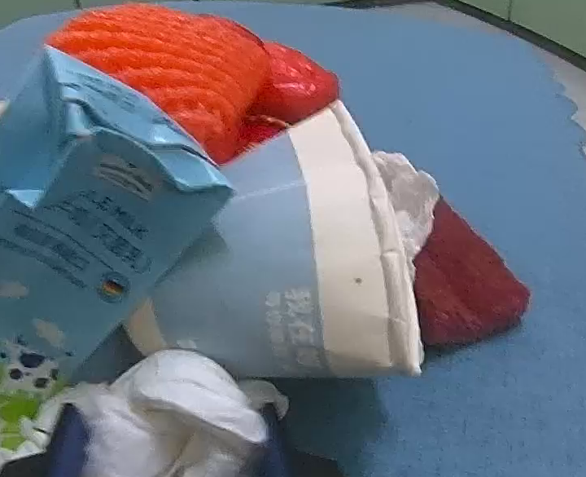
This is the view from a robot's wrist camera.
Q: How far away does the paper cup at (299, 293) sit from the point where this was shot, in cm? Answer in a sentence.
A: The camera sees the paper cup at (299, 293) at a depth of 10.3 cm.
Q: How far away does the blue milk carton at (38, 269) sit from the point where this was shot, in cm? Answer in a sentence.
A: The camera sees the blue milk carton at (38, 269) at a depth of 8.9 cm.
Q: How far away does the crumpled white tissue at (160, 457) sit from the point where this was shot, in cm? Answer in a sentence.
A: The camera sees the crumpled white tissue at (160, 457) at a depth of 9.8 cm.
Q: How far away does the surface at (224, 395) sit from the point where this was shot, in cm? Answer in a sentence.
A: The camera sees the surface at (224, 395) at a depth of 9.9 cm.
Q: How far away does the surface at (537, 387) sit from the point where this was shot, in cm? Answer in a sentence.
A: The camera sees the surface at (537, 387) at a depth of 14.0 cm.
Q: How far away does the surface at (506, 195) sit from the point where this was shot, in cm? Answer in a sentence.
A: The camera sees the surface at (506, 195) at a depth of 21.7 cm.
